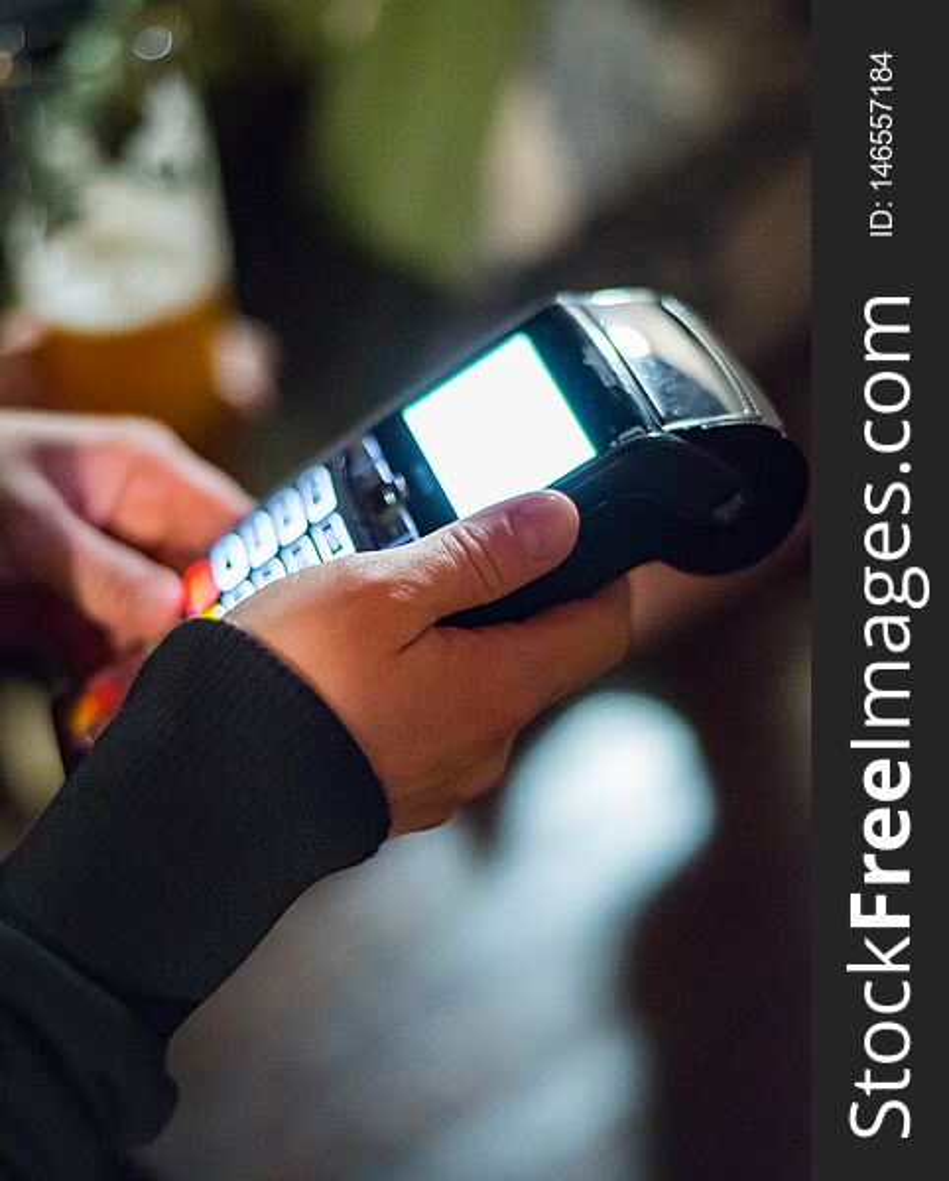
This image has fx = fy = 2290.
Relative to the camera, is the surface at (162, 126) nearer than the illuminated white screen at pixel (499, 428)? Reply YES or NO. NO.
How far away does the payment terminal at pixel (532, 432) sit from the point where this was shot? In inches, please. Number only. 20.5
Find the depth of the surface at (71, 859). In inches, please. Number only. 19.2
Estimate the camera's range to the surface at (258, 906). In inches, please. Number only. 19.7
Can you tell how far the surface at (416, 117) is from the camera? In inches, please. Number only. 29.7
